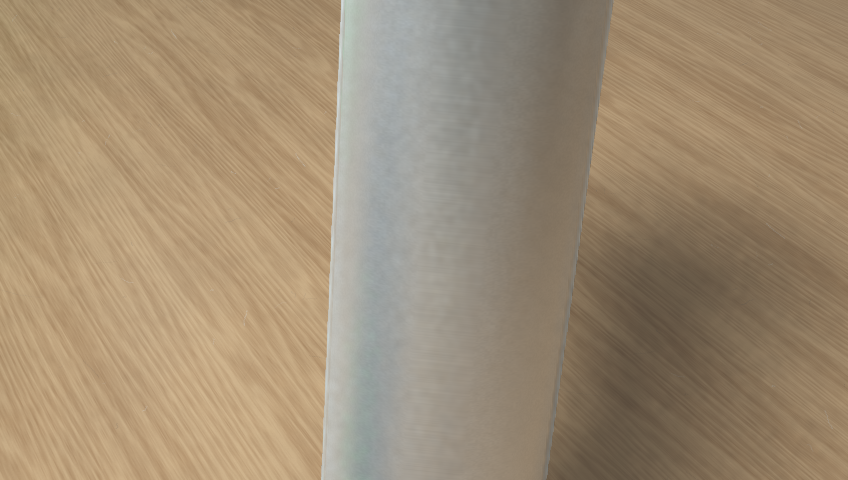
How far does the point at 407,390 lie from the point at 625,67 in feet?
2.477

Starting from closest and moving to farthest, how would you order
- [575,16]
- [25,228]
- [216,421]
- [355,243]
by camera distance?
[575,16] < [355,243] < [216,421] < [25,228]

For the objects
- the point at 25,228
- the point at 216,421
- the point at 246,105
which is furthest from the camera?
the point at 246,105

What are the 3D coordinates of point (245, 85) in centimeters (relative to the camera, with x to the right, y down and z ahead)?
(-15.1, -13.1, 95.6)

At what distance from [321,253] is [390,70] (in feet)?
1.641

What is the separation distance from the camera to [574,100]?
0.279 m

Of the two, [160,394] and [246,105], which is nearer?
[160,394]

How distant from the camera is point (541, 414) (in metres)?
0.319

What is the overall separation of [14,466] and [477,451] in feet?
1.243

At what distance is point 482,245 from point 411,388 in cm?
4.6

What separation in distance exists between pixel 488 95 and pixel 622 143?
64.9 cm

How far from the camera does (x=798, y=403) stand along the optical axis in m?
0.661

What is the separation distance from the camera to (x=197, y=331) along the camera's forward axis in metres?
0.696

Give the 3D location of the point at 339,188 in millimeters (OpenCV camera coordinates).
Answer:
(-22, -14, 299)

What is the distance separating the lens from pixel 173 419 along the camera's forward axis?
63.4cm

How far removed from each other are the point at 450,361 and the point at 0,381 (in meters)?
0.441

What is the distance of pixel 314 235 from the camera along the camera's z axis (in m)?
0.782

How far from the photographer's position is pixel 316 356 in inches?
26.79

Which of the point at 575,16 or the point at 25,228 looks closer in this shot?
the point at 575,16

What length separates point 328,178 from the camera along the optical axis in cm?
84.2

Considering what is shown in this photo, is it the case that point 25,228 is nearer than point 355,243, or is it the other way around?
point 355,243

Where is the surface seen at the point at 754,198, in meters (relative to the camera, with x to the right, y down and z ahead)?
(0.246, -0.031, 0.839)

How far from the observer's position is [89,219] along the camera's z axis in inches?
31.05
